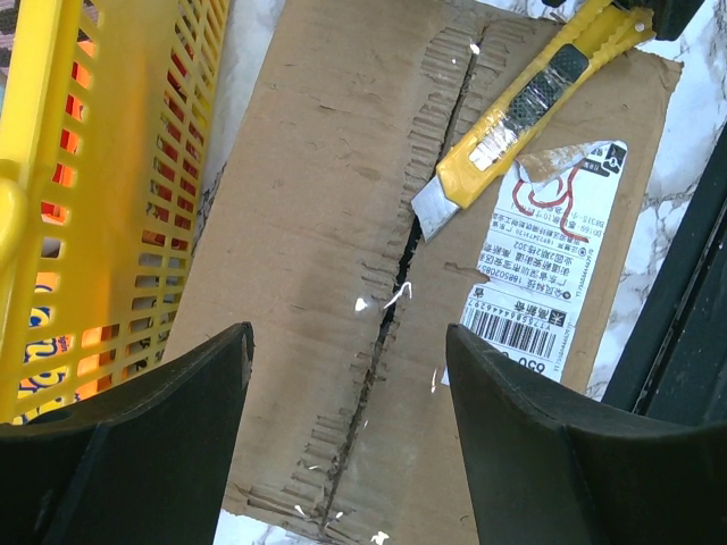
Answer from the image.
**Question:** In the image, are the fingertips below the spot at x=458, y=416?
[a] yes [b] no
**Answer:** b

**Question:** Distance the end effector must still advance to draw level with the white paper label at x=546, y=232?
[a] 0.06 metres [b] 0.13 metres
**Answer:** a

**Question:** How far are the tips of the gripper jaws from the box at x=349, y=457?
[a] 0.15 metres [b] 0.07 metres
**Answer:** b

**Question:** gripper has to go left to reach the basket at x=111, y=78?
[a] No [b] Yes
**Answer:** b

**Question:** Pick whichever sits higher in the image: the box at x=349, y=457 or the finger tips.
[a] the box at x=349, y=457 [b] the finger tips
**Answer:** b

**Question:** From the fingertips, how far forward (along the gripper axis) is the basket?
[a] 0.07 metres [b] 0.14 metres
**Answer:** b

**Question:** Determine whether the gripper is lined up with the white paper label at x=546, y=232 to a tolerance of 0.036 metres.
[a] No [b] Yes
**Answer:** a

